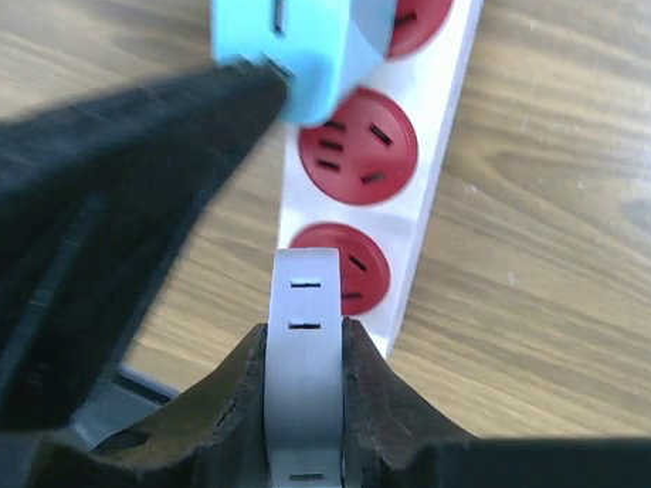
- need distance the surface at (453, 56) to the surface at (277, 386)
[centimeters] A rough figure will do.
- about 9 centimeters
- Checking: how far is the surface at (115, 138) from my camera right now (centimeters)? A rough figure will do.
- about 8 centimeters
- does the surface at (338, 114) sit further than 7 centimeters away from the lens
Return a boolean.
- true
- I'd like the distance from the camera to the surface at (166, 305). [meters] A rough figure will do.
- about 0.28 meters
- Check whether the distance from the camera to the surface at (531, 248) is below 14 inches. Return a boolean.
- true
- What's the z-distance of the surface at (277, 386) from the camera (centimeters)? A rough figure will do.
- about 12 centimeters
